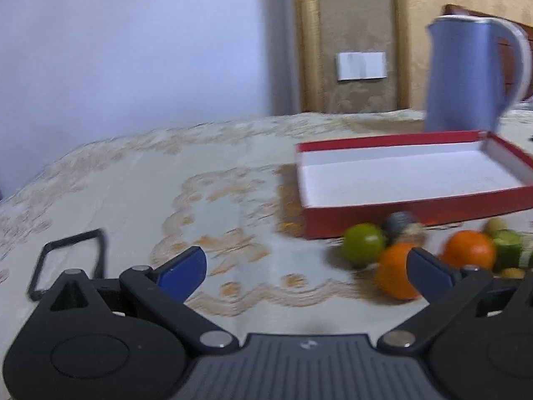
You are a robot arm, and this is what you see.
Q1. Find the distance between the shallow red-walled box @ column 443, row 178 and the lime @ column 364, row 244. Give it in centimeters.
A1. Roughly 20.9cm.

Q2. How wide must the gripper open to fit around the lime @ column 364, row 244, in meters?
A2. Roughly 0.038m.

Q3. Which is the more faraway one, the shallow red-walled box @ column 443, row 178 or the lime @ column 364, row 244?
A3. The shallow red-walled box.

